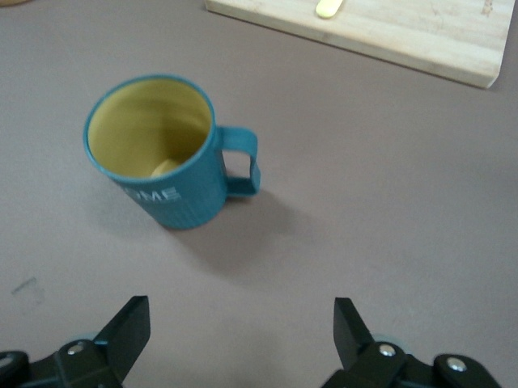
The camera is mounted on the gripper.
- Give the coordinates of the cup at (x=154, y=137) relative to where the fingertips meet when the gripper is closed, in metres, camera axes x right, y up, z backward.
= (-0.078, 0.111, -0.094)
